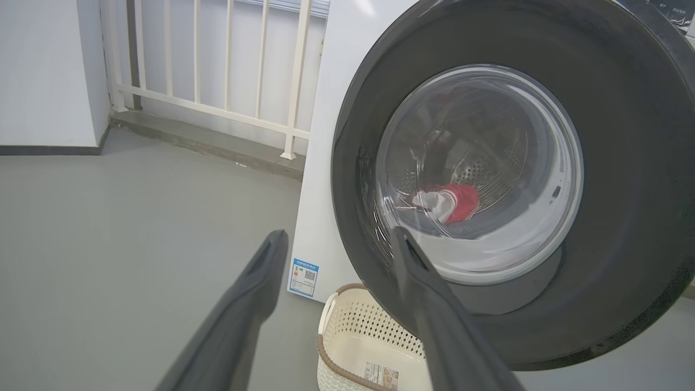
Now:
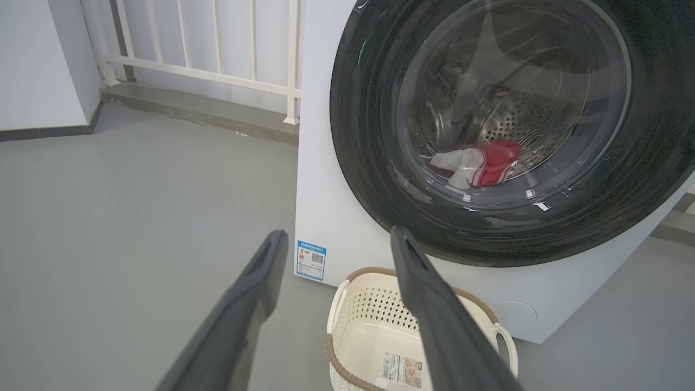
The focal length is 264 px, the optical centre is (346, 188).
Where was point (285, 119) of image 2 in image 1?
[282, 154]
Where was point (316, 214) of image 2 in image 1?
[312, 235]
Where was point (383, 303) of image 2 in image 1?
[366, 317]
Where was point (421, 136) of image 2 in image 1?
[401, 175]
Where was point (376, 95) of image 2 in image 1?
[367, 141]
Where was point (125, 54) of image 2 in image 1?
[137, 85]
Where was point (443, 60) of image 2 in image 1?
[417, 119]
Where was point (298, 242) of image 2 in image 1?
[294, 260]
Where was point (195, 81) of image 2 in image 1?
[200, 114]
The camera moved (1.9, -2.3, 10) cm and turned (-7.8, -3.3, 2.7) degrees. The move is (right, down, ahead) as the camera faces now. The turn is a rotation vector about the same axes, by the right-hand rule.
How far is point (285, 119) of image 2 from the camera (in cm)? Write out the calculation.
Match in image 1: (282, 154)
Lens distortion: small
Corrected for the turn = (282, 154) rotated by (7.8, 3.3, -2.7) degrees = (294, 120)
Parallax in x = 294 - 285 = 9 px, too small to triangulate
Estimated depth ≈ 116.3 cm
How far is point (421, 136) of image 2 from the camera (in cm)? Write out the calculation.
Match in image 1: (401, 175)
Lens distortion: small
Corrected for the turn = (401, 175) rotated by (7.8, 3.3, -2.7) degrees = (417, 135)
Parallax in x = 417 - 421 = -4 px, too small to triangulate
Estimated depth ≈ 41.9 cm
